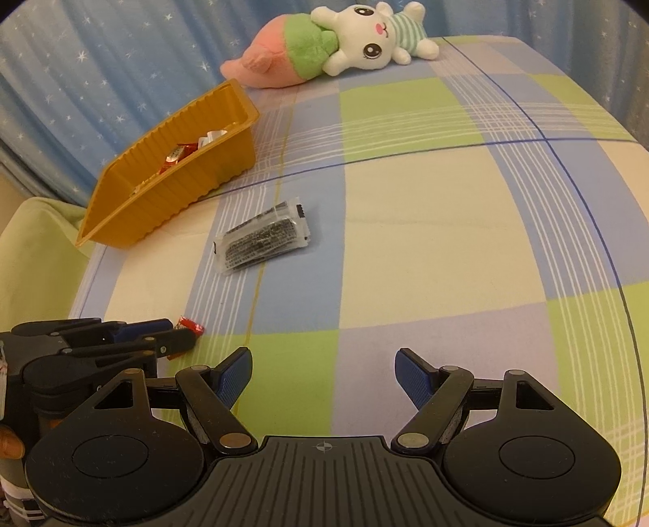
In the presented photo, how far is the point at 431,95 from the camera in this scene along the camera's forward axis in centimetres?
31.9

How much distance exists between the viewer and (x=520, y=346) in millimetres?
160

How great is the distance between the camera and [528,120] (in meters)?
0.25

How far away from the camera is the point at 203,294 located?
265 mm

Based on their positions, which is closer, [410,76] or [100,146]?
[410,76]

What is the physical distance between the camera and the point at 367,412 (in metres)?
0.17

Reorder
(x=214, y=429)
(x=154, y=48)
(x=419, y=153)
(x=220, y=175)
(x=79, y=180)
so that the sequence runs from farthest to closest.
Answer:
(x=79, y=180)
(x=154, y=48)
(x=220, y=175)
(x=419, y=153)
(x=214, y=429)

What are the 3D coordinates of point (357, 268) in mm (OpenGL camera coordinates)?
(25, 9, -228)

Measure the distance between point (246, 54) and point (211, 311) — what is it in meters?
0.40

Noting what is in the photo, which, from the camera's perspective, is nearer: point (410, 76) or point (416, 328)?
point (416, 328)

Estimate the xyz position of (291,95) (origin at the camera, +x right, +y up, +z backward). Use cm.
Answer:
(-5.3, 30.2, -42.8)

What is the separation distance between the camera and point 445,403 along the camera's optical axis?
0.233 feet

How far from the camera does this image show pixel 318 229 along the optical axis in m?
0.26

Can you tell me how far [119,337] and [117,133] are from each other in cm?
88.4

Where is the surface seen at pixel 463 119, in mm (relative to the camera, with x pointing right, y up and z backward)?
(155, 180, -279)

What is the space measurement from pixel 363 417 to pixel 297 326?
0.265 feet

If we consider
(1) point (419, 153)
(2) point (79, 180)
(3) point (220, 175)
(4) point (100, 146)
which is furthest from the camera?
(2) point (79, 180)

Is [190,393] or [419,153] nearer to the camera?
[190,393]

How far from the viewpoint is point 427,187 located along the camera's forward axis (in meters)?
0.25

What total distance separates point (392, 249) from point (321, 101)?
0.28 meters

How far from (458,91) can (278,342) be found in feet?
1.20

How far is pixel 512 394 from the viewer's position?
2.71 inches

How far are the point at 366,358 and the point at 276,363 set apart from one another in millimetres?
64
